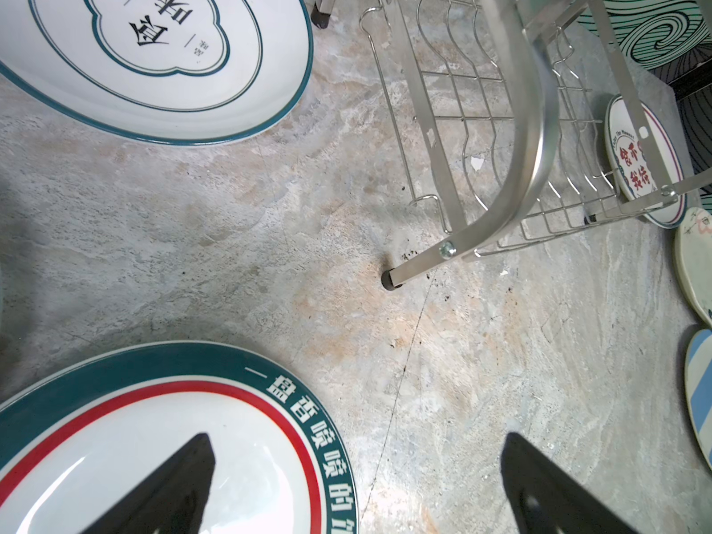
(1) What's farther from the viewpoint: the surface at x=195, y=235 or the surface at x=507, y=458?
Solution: The surface at x=195, y=235 is deeper.
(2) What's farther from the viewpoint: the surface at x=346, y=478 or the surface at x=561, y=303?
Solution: The surface at x=561, y=303 is deeper.
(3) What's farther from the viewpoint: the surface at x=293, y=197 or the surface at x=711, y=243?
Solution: The surface at x=711, y=243 is deeper.
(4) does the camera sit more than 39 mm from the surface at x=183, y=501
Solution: yes
